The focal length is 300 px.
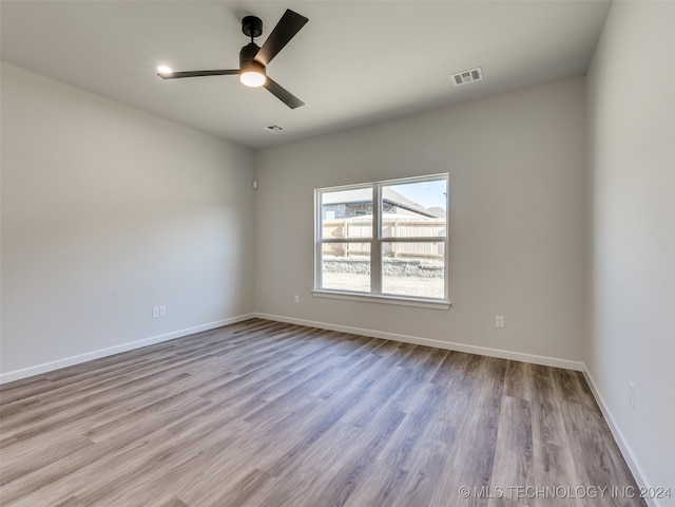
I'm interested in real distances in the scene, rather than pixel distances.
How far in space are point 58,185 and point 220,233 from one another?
197 centimetres

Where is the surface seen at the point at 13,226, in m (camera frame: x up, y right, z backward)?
(0.25, -3.00, -2.79)

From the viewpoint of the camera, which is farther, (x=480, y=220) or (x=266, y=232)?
(x=266, y=232)

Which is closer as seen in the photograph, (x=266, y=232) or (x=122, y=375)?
(x=122, y=375)

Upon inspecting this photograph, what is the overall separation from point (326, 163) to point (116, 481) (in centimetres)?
403

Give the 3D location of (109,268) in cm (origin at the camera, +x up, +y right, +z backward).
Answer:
(-17, -261, -345)

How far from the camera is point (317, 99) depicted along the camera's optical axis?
3.43 meters

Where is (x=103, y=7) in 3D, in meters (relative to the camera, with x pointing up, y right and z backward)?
(1.72, -1.64, -2.11)

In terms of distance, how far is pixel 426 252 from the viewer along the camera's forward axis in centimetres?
383

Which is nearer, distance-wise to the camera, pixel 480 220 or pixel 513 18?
pixel 513 18

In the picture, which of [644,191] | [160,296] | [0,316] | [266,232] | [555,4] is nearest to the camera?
[644,191]

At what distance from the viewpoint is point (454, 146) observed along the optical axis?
356 cm

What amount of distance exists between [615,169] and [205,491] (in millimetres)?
3143

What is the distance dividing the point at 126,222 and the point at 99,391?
6.26 ft

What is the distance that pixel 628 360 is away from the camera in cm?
176

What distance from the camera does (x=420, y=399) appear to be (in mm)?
2438

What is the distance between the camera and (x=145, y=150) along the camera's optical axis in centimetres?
376

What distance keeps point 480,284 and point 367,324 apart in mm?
1567

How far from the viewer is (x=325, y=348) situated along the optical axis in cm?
369

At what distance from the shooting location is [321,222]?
4.76 meters

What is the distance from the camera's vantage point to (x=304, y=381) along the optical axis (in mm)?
2775

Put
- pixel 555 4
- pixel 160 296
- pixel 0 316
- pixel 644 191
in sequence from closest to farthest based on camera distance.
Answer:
pixel 644 191
pixel 555 4
pixel 0 316
pixel 160 296

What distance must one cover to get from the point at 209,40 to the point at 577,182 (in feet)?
11.7
